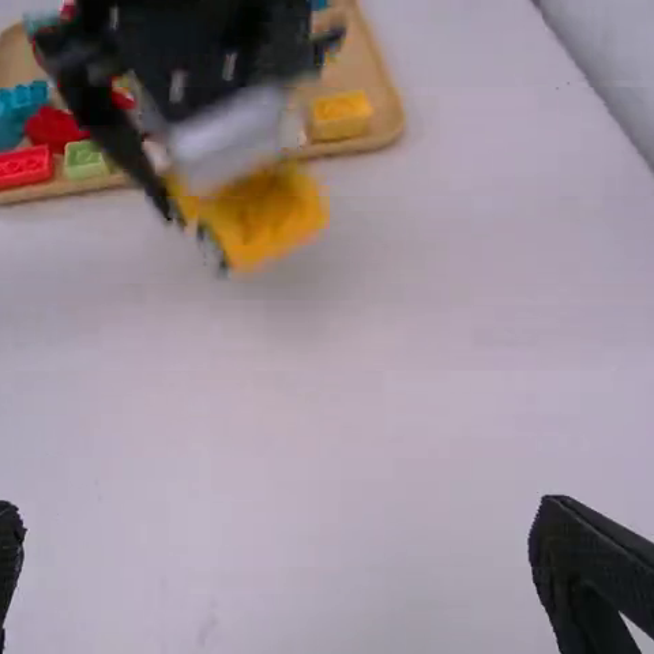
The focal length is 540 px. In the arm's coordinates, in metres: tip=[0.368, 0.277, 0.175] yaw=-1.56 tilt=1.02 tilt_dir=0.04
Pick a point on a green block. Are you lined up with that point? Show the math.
Green block: at (86, 158)
Going straight down, the gripper lands at: (306, 624)
Offset right in the picture ≈ -0.168 m
Offset up in the picture ≈ 0.336 m
Picture right, in the arm's axes = (cos(yaw), sin(yaw)) = (cos(-1.56), sin(-1.56)) = (0.011, -1.000)
Picture up, in the arm's axes = (-sin(yaw), cos(yaw)) = (1.000, 0.011)
Move = offset right × picture right + offset up × picture up = -0.168 × (0.011, -1.000) + 0.336 × (1.000, 0.011) = (0.334, 0.172) m
Goal = tip + move = (0.368, 0.277) + (0.334, 0.172) = (0.702, 0.449) m
Length of the move = √(0.334² + 0.172²) = 0.376 m
Lined up (within 0.02 m)? 0.376 ≥ 0.02, so no
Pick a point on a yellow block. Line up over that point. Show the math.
Yellow block: at (341, 117)
Going straight down, the gripper lands at: (306, 624)
Offset right in the picture ≈ 0.042 m
Offset up in the picture ≈ 0.365 m
Picture right, in the arm's axes = (cos(yaw), sin(yaw)) = (cos(-1.56), sin(-1.56)) = (0.011, -1.000)
Picture up, in the arm's axes = (-sin(yaw), cos(yaw)) = (1.000, 0.011)
Move = offset right × picture right + offset up × picture up = 0.042 × (0.011, -1.000) + 0.365 × (1.000, 0.011) = (0.365, -0.038) m
Goal = tip + move = (0.368, 0.277) + (0.365, -0.038) = (0.733, 0.239) m
Length of the move = √(0.365² + (-0.038)²) = 0.367 m
Already lined up (within 0.02 m)? 0.367 ≥ 0.02, so no
